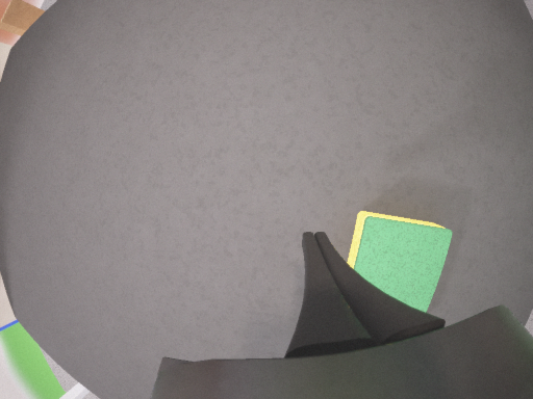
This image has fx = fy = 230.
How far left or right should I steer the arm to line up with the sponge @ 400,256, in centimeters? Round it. Right: 6cm.
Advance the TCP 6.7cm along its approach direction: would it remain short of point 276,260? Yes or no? No.
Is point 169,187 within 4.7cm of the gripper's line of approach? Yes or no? No.
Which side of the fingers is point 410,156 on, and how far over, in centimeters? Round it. Right: 8cm.
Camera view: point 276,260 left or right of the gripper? Left.
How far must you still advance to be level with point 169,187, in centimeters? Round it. 7cm.
